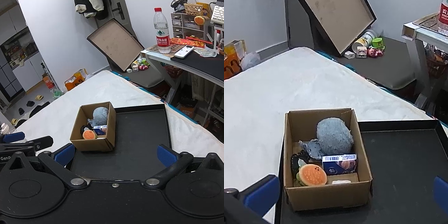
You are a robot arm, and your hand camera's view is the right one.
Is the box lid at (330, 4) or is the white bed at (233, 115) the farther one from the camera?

the box lid

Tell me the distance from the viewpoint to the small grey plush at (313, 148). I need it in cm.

52.7 centimetres

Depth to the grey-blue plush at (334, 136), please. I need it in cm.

48.9 centimetres

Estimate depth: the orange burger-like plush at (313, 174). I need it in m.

0.457 metres

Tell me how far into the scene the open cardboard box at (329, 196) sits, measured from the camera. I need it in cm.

40.2 centimetres

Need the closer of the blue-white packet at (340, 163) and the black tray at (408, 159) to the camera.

the blue-white packet

